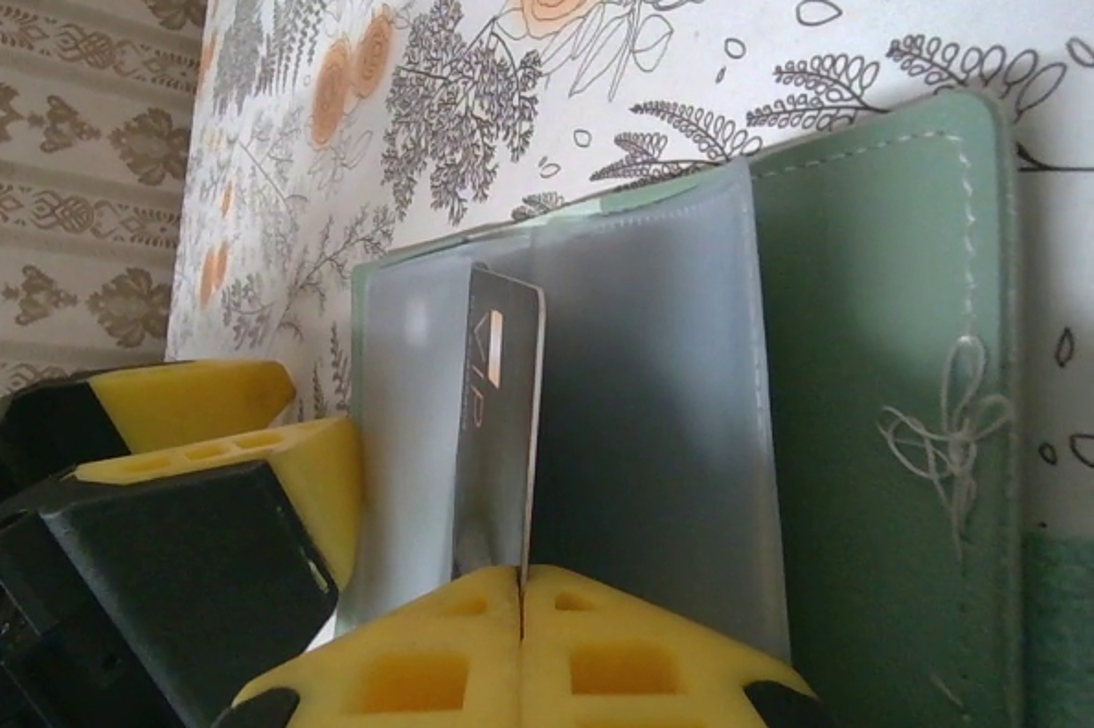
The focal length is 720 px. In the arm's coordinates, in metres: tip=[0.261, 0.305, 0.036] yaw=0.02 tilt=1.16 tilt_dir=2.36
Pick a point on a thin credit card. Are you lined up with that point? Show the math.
Thin credit card: pixel (508, 309)
Spot straight below the gripper: (630, 594)
Offset right in the image: about 0.000 m
Offset up in the image: about 0.039 m
Image right, in the arm's axes = (cos(yaw), sin(yaw)) = (cos(0.02), sin(0.02)) = (1.000, 0.020)
Image up, in the arm's axes = (-sin(yaw), cos(yaw)) = (-0.020, 1.000)
Move = offset right * image right + offset up * image up = 0.000 * (1.000, 0.020) + 0.039 * (-0.020, 1.000) = (-0.001, 0.039) m
Goal = tip + move = (0.261, 0.305) + (-0.001, 0.039) = (0.260, 0.344) m
Length of the move = sqrt((-0.001)^2 + 0.039^2) = 0.039 m
Lined up (within 0.02 m)? 0.039 >= 0.02, so no
